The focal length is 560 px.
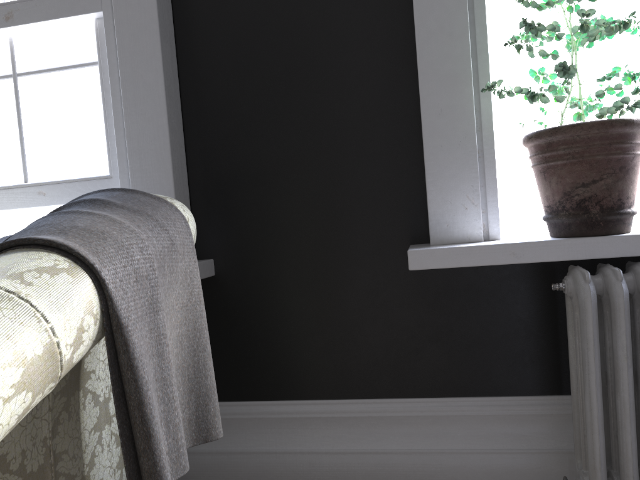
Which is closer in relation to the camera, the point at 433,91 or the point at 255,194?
the point at 433,91

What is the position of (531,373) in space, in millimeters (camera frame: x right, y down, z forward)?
(773, 489, 2028)

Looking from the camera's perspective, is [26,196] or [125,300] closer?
[125,300]

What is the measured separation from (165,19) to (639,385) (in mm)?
2086

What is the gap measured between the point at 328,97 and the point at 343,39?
22 cm

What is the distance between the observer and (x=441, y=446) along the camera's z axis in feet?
6.82

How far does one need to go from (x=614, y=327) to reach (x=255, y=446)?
1390mm

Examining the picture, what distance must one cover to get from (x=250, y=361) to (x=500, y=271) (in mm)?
1029

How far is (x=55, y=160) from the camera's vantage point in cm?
231

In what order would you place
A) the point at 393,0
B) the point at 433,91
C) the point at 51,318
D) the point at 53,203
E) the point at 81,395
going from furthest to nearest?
the point at 53,203, the point at 393,0, the point at 433,91, the point at 81,395, the point at 51,318

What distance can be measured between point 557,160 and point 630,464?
921 mm

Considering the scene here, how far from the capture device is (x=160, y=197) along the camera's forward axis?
122 cm

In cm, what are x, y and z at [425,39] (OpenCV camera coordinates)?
(36, -68, 191)

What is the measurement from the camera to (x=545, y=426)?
201 cm

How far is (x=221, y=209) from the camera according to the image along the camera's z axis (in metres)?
2.22

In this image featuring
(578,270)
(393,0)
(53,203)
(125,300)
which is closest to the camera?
(125,300)

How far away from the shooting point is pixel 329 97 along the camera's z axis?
6.96ft

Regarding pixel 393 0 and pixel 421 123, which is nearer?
pixel 421 123

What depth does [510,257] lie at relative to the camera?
174 centimetres

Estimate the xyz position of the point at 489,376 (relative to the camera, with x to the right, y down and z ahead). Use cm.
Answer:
(63, 51, 206)

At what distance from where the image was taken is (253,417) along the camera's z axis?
221 cm

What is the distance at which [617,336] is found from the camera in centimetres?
162

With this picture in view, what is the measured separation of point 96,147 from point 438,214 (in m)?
1.40
